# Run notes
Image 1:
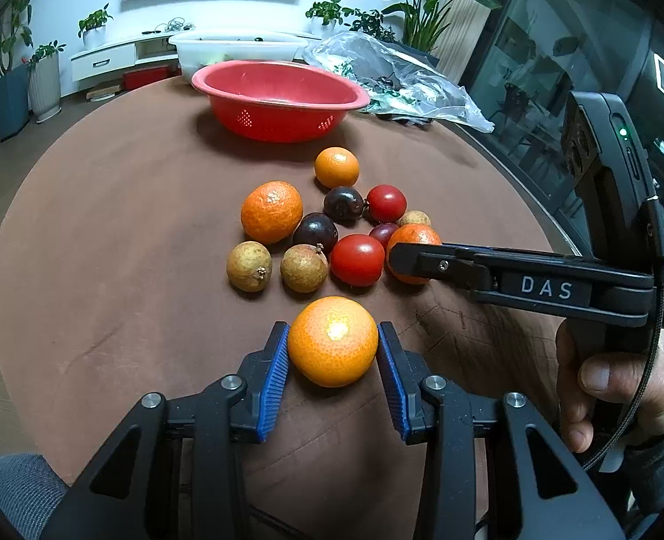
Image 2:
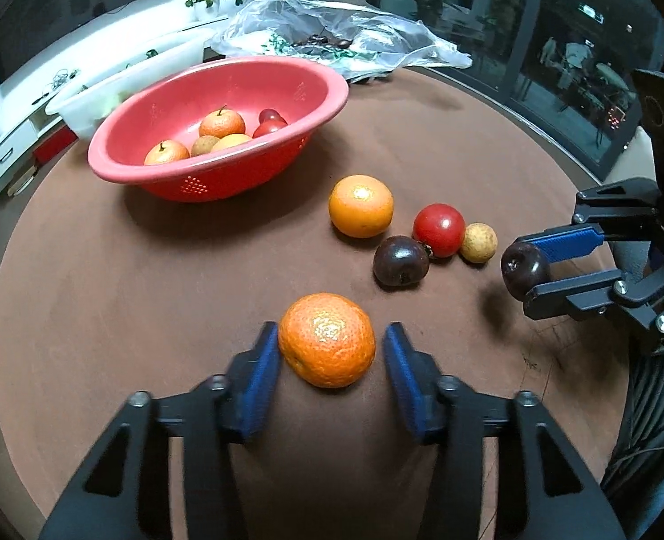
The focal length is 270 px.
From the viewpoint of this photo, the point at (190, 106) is 0.207 m away.
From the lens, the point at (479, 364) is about 0.126 m away.
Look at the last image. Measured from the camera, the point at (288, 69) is 0.197 m away.
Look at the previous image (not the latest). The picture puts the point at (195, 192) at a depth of 0.186 m.
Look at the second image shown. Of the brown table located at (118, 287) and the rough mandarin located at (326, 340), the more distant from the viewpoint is the brown table.
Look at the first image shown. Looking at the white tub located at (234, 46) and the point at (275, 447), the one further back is the white tub located at (234, 46).
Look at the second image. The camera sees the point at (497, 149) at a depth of 0.244 m.
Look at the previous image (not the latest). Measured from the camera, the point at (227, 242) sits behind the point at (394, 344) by 0.065 m.
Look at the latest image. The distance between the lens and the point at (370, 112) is 0.253 m.
